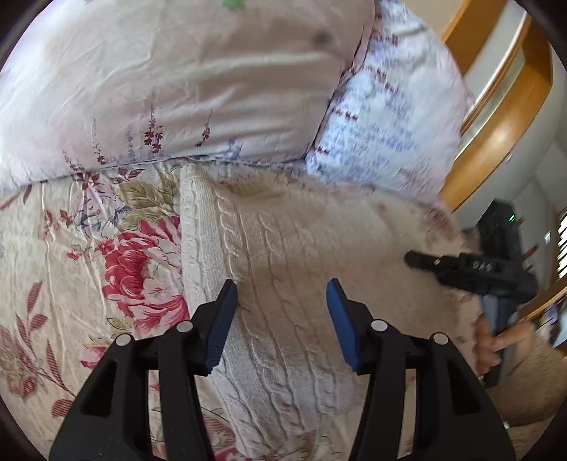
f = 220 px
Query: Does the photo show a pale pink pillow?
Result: yes
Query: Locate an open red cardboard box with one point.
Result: I can't find the open red cardboard box in this picture.
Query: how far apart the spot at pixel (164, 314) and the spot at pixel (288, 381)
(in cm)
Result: 10.5 centimetres
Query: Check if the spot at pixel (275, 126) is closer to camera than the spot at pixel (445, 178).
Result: yes
